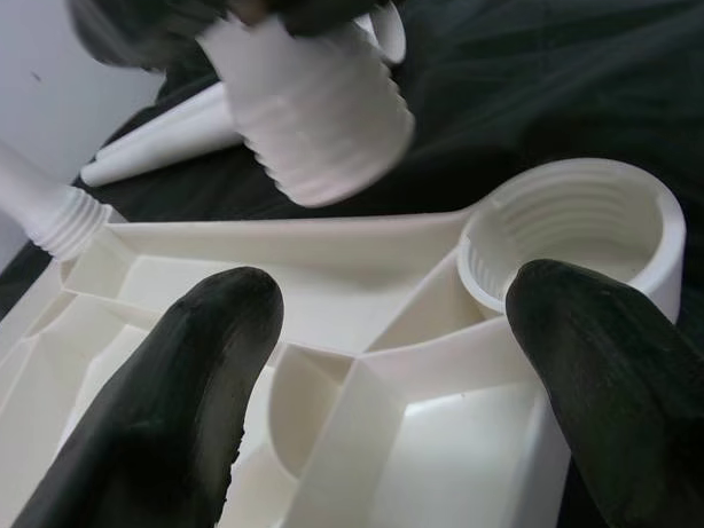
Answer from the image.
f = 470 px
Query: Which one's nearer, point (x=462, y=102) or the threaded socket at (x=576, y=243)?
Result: threaded socket at (x=576, y=243)
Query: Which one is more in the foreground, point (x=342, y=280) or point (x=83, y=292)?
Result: point (x=342, y=280)
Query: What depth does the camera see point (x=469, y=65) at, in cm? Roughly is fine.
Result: 24
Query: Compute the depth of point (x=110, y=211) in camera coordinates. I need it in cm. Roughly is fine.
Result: 34
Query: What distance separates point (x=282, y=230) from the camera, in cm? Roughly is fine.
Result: 19
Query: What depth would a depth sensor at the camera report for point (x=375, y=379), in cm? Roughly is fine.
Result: 13
